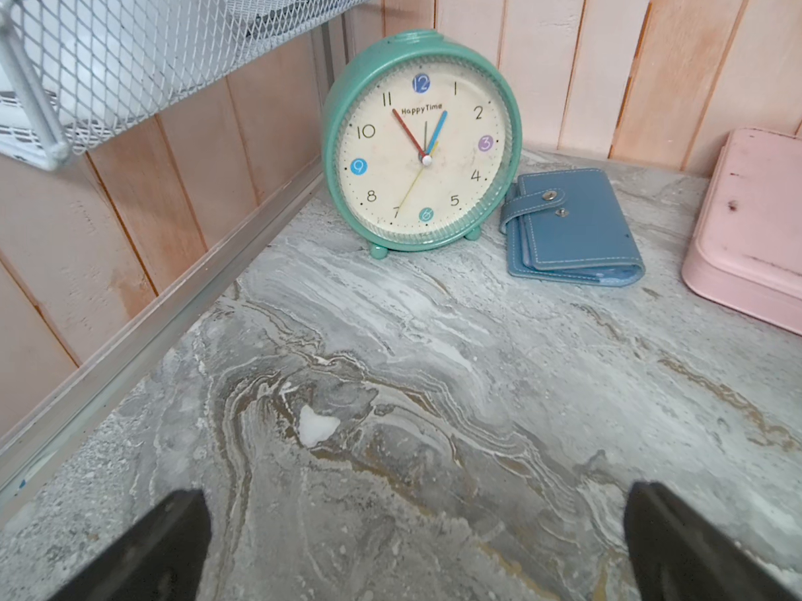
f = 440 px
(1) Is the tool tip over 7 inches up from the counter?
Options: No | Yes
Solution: No
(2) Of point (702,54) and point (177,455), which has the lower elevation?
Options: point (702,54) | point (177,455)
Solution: point (177,455)
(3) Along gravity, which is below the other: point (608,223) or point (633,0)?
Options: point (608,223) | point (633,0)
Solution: point (608,223)
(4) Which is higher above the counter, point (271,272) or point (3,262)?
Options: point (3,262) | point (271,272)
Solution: point (3,262)
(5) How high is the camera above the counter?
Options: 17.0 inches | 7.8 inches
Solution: 7.8 inches
